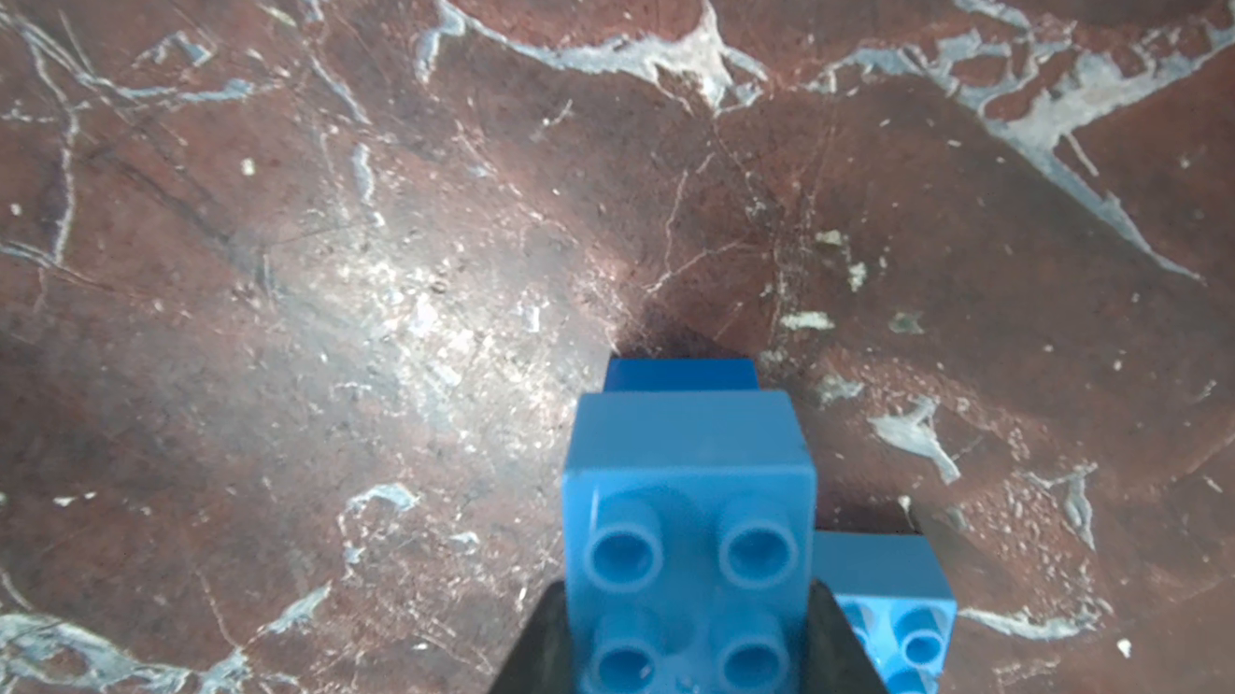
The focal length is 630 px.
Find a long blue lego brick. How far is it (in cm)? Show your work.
Position in the image: (688, 487)
Endpoints: (569, 607), (805, 607)
Size in the image = 805 - 569 = 236 px
True size ≈ 3.0 cm
Depth = focal length · true size / size in the image = 630 · 3.0 / 236 = 8.0 cm
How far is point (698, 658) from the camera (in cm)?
8.2
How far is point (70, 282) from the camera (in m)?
0.13
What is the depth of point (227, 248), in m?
0.13
